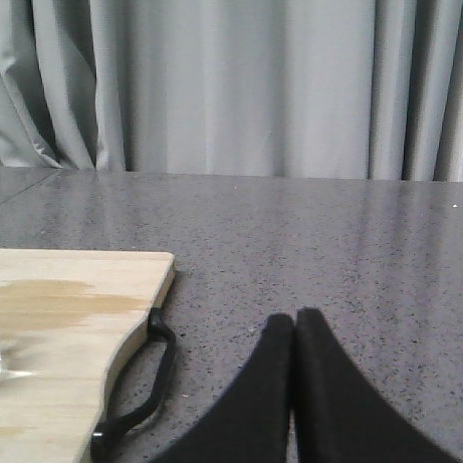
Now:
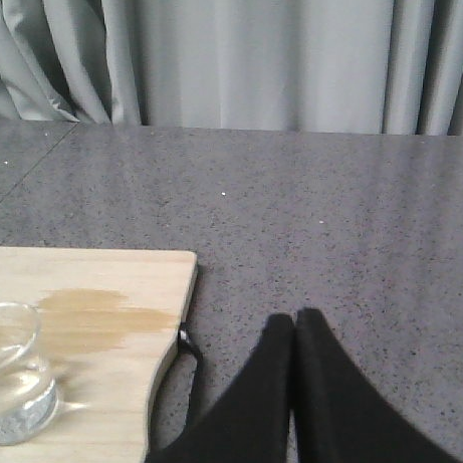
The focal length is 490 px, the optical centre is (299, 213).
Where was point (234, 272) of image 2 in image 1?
[215, 277]
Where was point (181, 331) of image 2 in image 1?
[152, 316]
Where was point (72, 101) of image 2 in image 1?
[57, 149]
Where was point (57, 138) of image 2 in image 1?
[38, 178]
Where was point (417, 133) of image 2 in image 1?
[402, 179]
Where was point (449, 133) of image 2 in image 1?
[434, 179]
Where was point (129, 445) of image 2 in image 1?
[79, 408]
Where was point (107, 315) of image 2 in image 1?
[70, 300]
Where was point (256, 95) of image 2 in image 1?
[242, 141]
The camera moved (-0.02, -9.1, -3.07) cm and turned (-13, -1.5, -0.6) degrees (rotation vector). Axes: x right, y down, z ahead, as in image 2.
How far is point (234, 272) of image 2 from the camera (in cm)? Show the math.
In image 1: (215, 277)
Lens distortion: small
Without the rotation = (215, 277) rotated by (13, 1.5, 0.6) degrees = (228, 164)
Parallax in y = 164 - 272 = -108 px
Pixels from centre = 164 - 213 = -49 px
Depth = (focal length * move down - pixels from centre * move ahead) / parallax = (490 * (-9.1) - (-49) * (-3.07)) / (-108) = (-4459 - 150.43) / (-108) = -4609.43 / (-108) = 42.7 cm
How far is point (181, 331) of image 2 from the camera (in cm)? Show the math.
In image 1: (152, 316)
Lens distortion: small
Without the rotation = (152, 316) rotated by (13, 1.5, 0.6) degrees = (168, 202)
Parallax in y = 202 - 331 = -129 px
Pixels from centre = 202 - 213 = -11 px
Depth = (focal length * move down - pixels from centre * move ahead) / parallax = (490 * (-9.1) - (-11) * (-3.07)) / (-129) = (-4459 - 33.77) / (-129) = -4492.77 / (-129) = 34.8 cm
